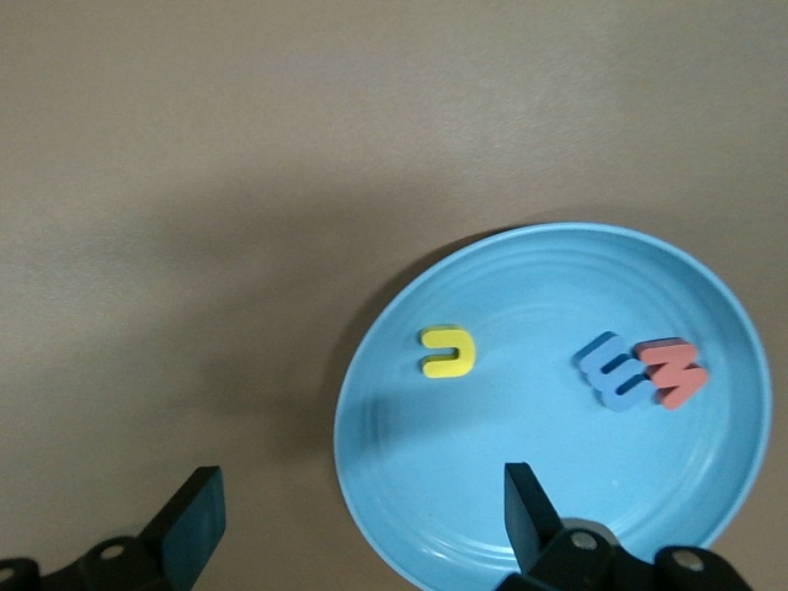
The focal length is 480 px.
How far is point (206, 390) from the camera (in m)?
0.232
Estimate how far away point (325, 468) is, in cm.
24.4
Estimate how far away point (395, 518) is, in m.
0.235
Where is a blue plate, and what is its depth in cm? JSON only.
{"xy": [422, 443], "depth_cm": 23.7}
